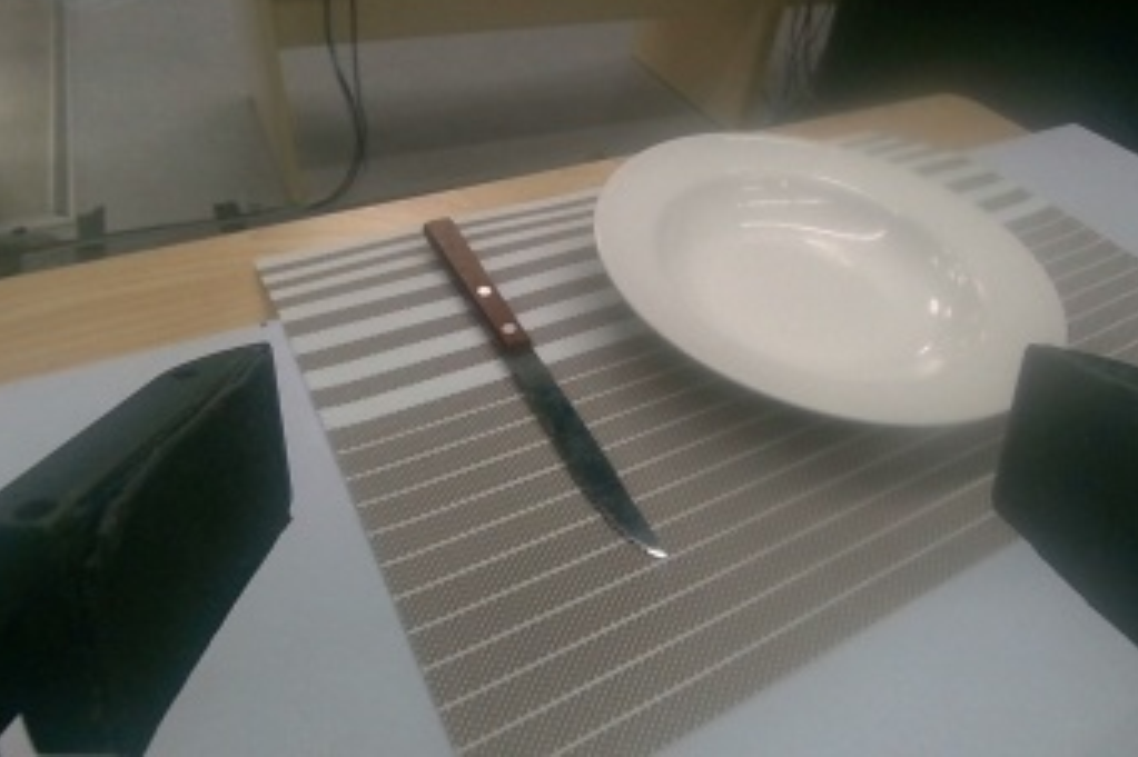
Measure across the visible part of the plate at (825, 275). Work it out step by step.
Physical size ≈ 21.0 cm
Edge pixels: (596, 215), (1063, 343)
Size in the image = sqrt((1063 - 596)^2 + (343 - 215)^2) = 484 px
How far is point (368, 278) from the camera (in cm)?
34.6
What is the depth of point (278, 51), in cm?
136.2
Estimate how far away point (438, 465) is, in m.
0.270
